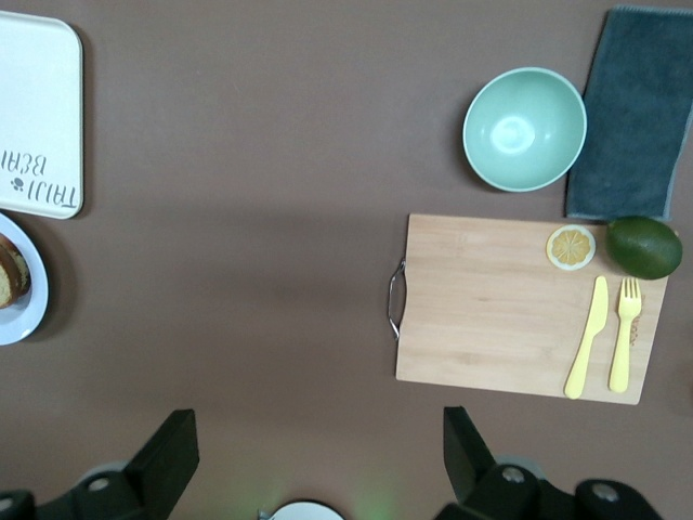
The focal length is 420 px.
Input: my fingertips and the cutting board at (494, 319), less than 20 cm apart? Answer yes or no.
Output: no
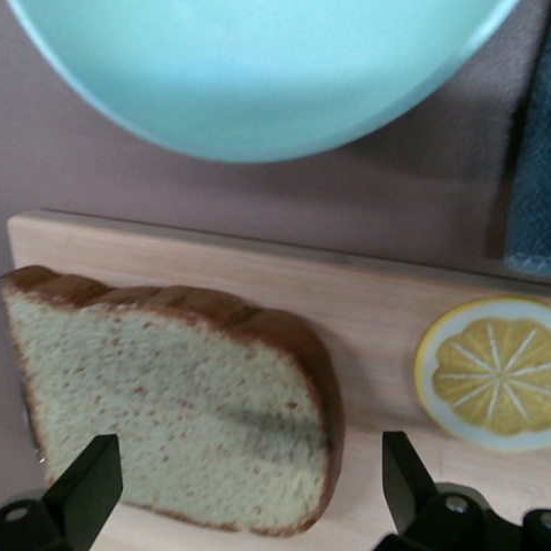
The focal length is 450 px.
Input: my fingertips and the slice at (214, 387), less than 5 cm apart? Answer yes or no.
Output: yes
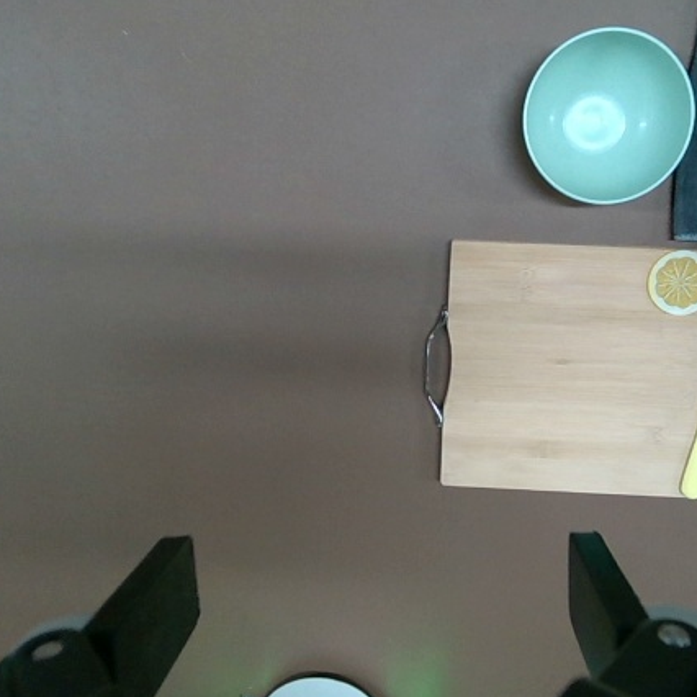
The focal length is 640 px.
Input: my fingertips and the cutting board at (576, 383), less than 80 cm apart? Answer yes or no.
Output: yes
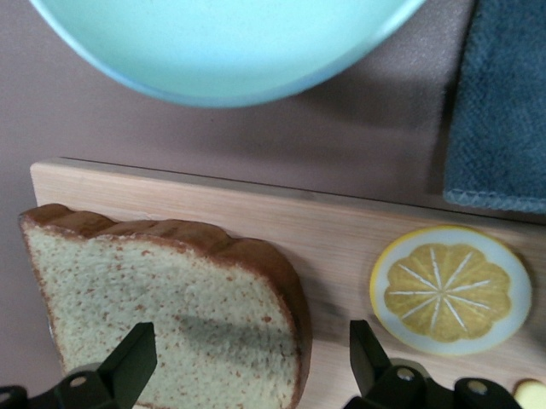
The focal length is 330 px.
Input: my fingertips and the plate at (198, 53), less than 30 cm apart? Answer yes or no.
Output: yes
